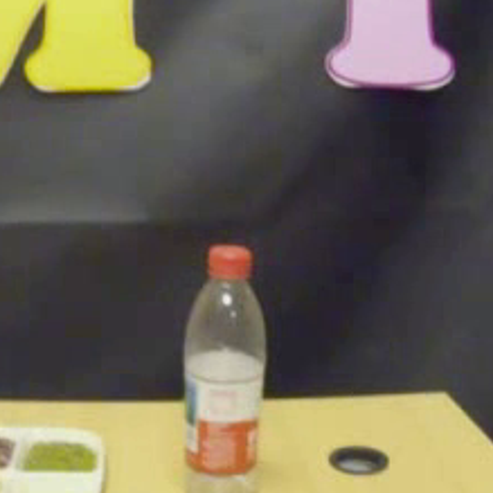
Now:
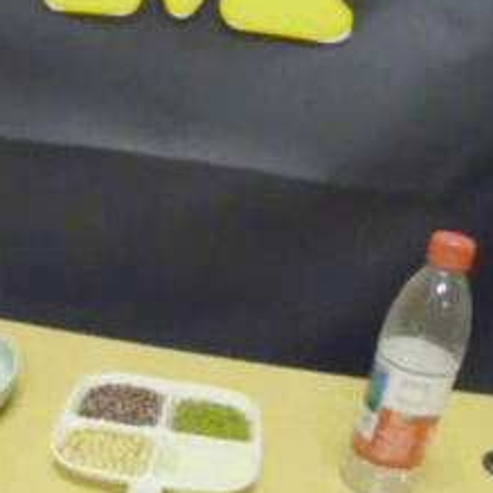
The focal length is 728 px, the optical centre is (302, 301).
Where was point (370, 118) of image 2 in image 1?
[182, 153]
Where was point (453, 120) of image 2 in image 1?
[262, 142]
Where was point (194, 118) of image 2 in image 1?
[16, 178]
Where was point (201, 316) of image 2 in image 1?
[59, 364]
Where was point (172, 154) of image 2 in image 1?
[1, 215]
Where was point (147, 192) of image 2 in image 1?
out of view
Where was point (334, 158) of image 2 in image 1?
[152, 196]
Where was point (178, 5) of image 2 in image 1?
out of view
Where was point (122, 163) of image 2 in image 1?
out of view
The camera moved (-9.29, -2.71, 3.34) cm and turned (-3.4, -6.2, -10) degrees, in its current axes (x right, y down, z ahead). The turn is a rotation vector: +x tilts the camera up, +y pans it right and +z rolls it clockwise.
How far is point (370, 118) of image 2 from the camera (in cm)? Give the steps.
Match in image 1: (182, 153)
Lens distortion: too large to triangulate
Depth: about 80.8 cm
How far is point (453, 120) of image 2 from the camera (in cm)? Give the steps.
Match in image 1: (262, 142)
Lens distortion: too large to triangulate
Depth: about 81.2 cm
